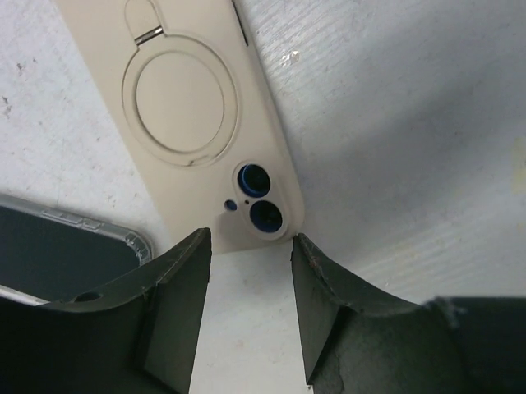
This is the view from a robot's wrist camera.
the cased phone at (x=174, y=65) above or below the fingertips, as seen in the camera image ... above
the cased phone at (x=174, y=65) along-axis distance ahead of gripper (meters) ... 0.061
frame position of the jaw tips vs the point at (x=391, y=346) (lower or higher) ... higher
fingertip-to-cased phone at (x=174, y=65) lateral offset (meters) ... left: 0.036
